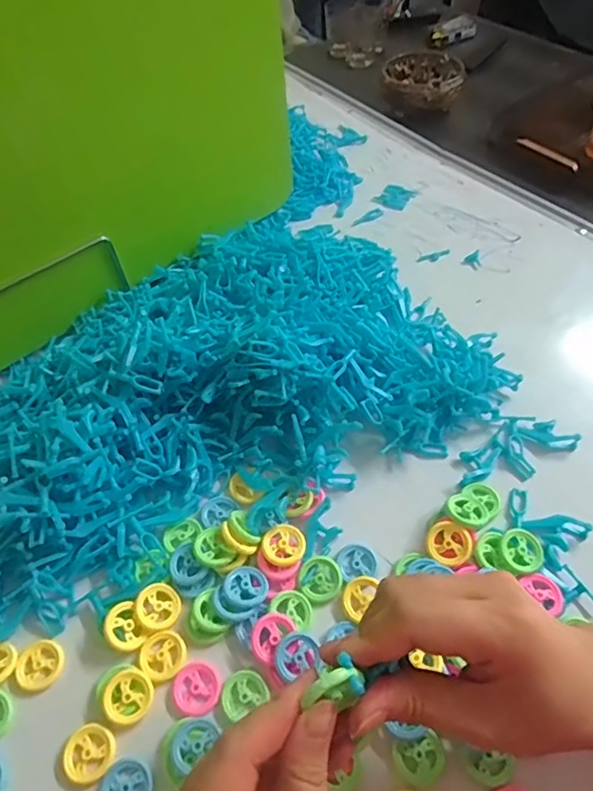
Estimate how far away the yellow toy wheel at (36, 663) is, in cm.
34.7
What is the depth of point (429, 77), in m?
0.925
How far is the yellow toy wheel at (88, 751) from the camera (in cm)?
31.7
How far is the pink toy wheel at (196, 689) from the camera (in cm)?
33.4
